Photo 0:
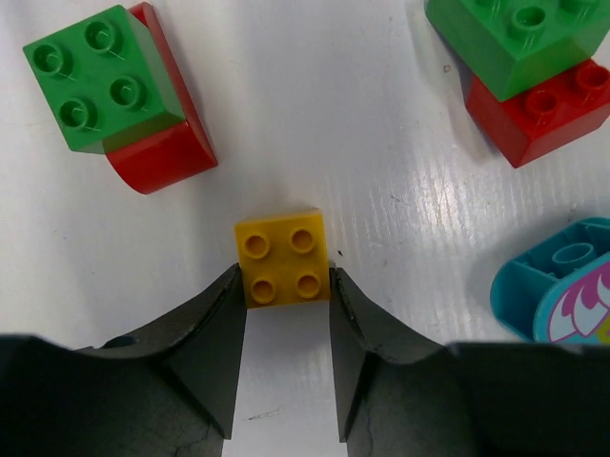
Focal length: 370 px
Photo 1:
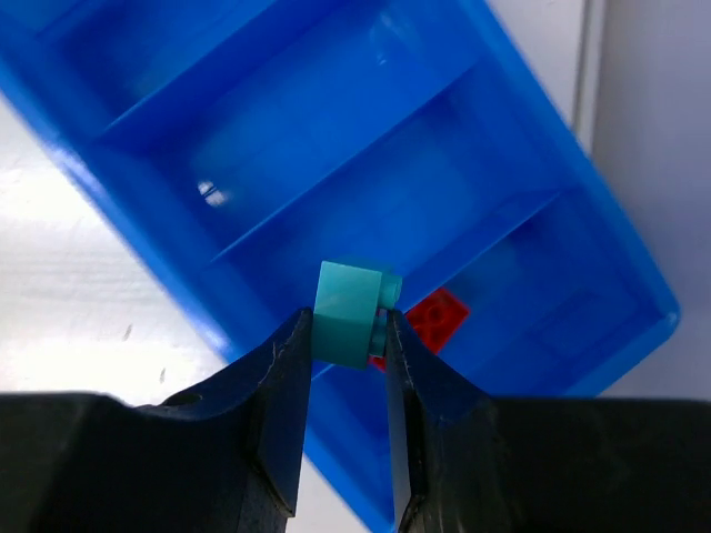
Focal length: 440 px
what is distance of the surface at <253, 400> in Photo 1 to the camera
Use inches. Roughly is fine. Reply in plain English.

3 inches, roughly.

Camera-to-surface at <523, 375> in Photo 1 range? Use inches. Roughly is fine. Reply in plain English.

About 10 inches from the camera.

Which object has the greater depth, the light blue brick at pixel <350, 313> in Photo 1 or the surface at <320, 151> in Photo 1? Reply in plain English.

The surface at <320, 151> in Photo 1 is deeper.

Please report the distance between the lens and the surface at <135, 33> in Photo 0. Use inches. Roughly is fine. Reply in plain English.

4 inches or so.

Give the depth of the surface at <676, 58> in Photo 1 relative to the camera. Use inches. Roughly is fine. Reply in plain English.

Roughly 10 inches from the viewpoint.

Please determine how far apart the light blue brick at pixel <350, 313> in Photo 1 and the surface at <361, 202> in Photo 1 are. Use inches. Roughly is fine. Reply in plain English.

My estimate is 6 inches.

